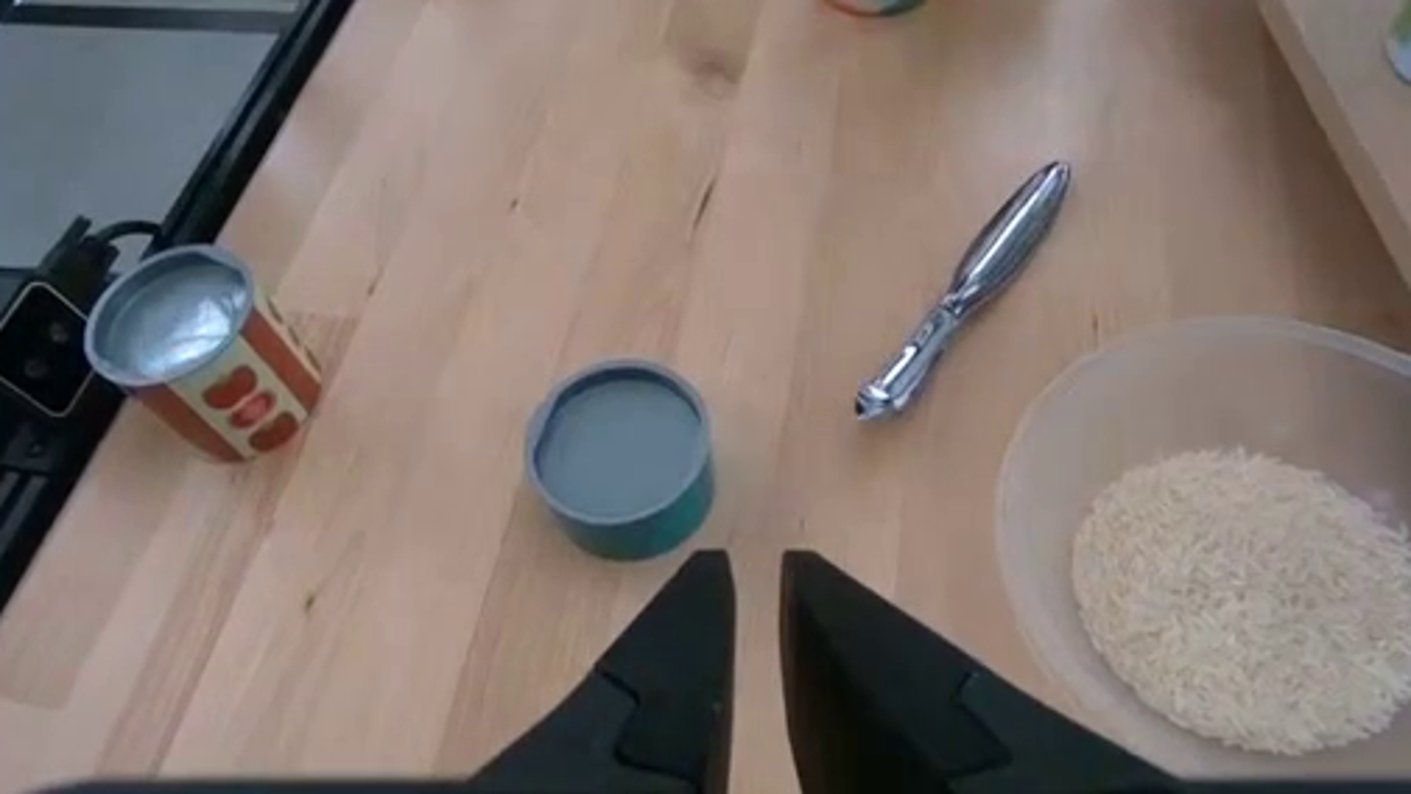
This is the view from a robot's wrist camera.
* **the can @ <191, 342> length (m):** 0.08
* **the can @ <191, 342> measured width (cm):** 6
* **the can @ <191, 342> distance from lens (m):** 0.33
